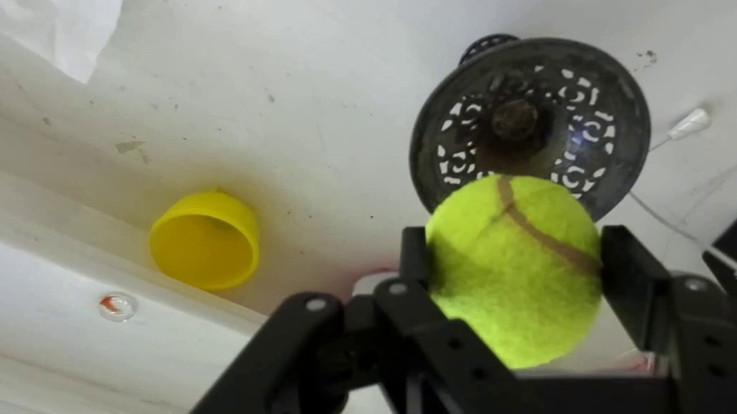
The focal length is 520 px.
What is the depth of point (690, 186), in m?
0.322
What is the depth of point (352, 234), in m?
0.335
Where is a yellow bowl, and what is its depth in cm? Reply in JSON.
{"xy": [206, 242], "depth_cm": 31.6}
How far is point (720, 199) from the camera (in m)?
0.329
